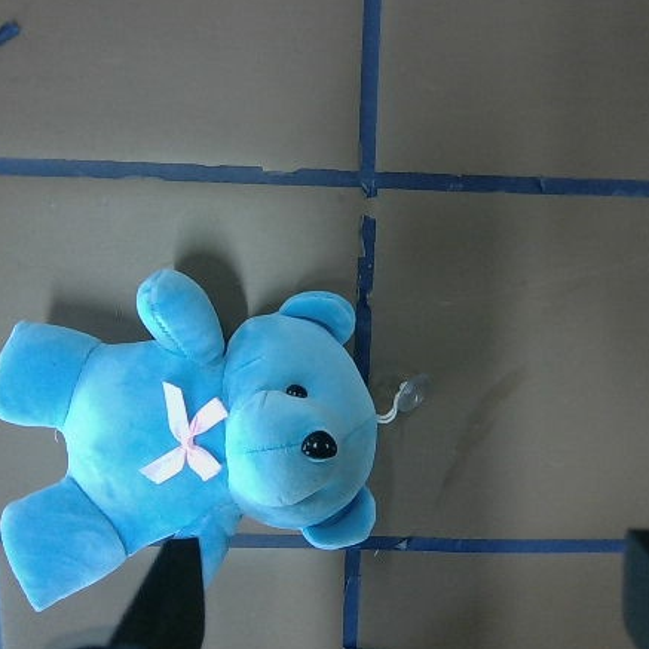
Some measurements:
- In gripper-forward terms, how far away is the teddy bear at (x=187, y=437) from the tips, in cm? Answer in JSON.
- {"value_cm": 21.3}
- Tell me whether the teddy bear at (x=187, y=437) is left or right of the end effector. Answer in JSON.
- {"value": "left"}
